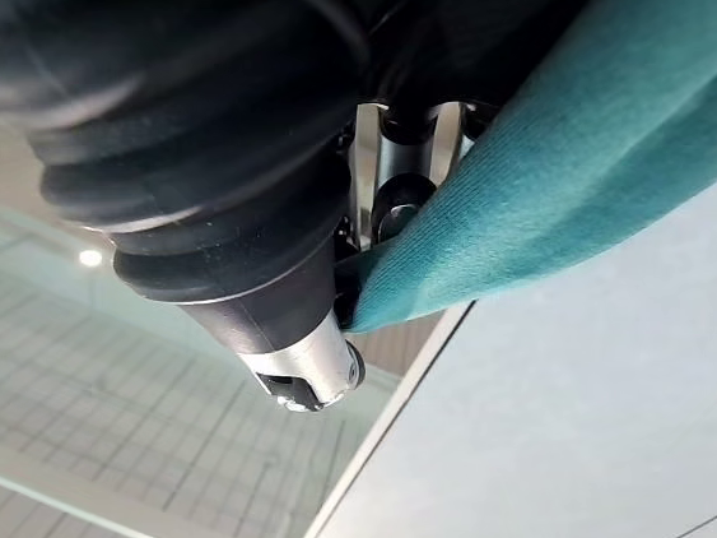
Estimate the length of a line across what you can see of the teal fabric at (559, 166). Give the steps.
Actual span ≈ 2.7 cm
Endpoints: (501, 115), (634, 232)
Apparent span = √((634 - 501)² + (232 - 115)²) = 177 px
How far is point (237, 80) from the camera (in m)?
0.040
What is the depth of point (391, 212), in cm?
11.6
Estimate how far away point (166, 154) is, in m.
0.041
